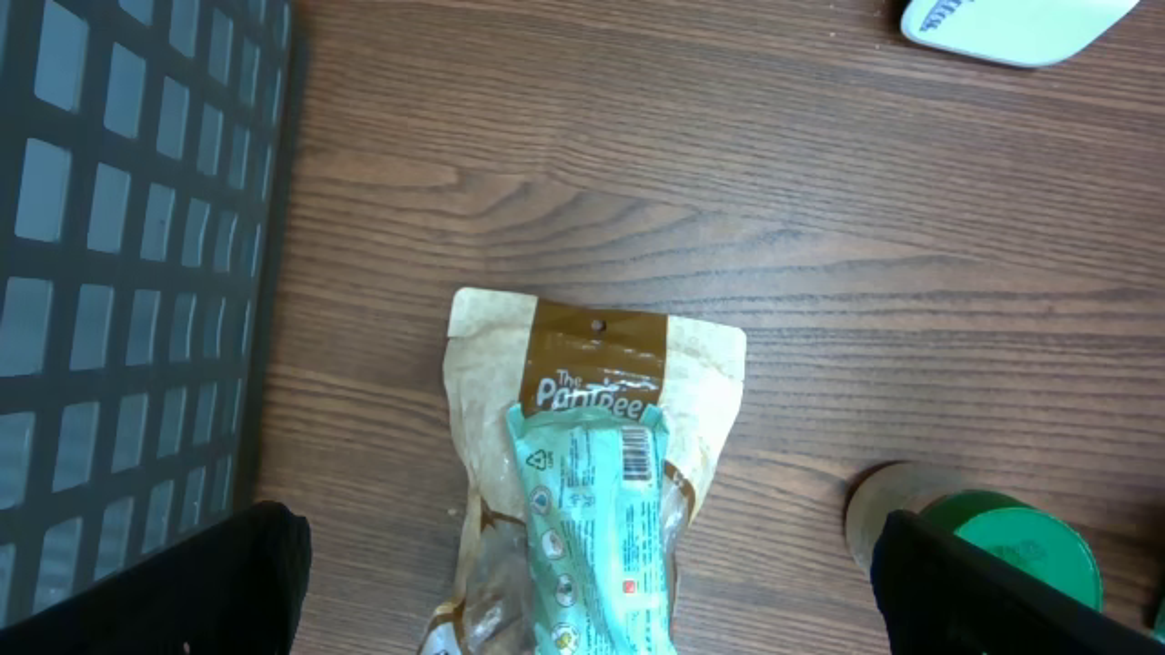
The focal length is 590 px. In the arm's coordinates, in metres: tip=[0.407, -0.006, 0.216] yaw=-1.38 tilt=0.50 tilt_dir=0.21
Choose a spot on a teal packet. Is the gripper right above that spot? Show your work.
Teal packet: at (588, 452)
Where the gripper would land: (585, 417)
Offset right in the picture: about 0.001 m
Offset up in the picture: about -0.015 m
Picture right, in the arm's axes = (cos(yaw), sin(yaw)) = (cos(-1.38), sin(-1.38)) = (0.190, -0.982)
Picture up, in the arm's axes = (-sin(yaw), cos(yaw)) = (0.982, 0.190)
Move = offset right * picture right + offset up * picture up = 0.001 * (0.190, -0.982) + (-0.015) * (0.982, 0.190) = (-0.015, -0.004) m
New position = tip + move = (0.407, -0.006) + (-0.015, -0.004) = (0.392, -0.010) m
Length of the move = sqrt((-0.015)^2 + (-0.004)^2) = 0.016 m
Lined up (within 0.02 m)? 0.016 < 0.02, so yes
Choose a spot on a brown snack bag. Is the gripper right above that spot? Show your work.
Brown snack bag: at (548, 355)
Where the gripper would land: (585, 417)
Offset right in the picture: about -0.019 m
Offset up in the picture: about 0.028 m
Picture right, in the arm's axes = (cos(yaw), sin(yaw)) = (cos(-1.38), sin(-1.38)) = (0.190, -0.982)
Picture up, in the arm's axes = (-sin(yaw), cos(yaw)) = (0.982, 0.190)
Move = offset right * picture right + offset up * picture up = -0.019 * (0.190, -0.982) + 0.028 * (0.982, 0.190) = (0.024, 0.024) m
New position = tip + move = (0.407, -0.006) + (0.024, 0.024) = (0.431, 0.018) m
Length of the move = sqrt(0.024^2 + 0.024^2) = 0.034 m
Lined up (within 0.02 m)? 0.034 >= 0.02, so no
